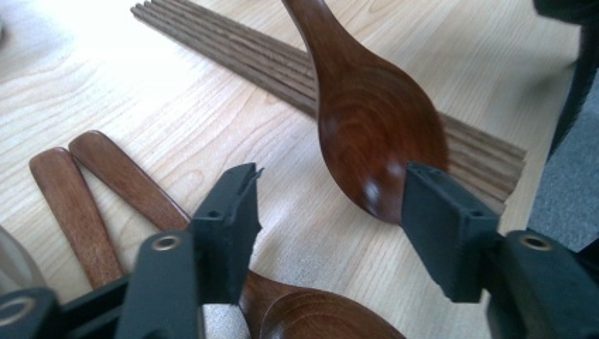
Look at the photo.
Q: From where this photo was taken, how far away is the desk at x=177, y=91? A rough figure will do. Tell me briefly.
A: Approximately 170 millimeters.
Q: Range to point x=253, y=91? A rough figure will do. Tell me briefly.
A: Roughly 171 millimeters.
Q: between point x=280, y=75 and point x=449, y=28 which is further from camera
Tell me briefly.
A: Probably point x=449, y=28.
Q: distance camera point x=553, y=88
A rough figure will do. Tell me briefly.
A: Roughly 181 millimeters.
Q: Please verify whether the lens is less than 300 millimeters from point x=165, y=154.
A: Yes
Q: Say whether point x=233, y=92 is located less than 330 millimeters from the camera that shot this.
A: Yes
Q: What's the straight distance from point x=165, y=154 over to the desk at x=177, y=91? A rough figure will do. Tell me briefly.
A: Estimated: 44 millimeters.
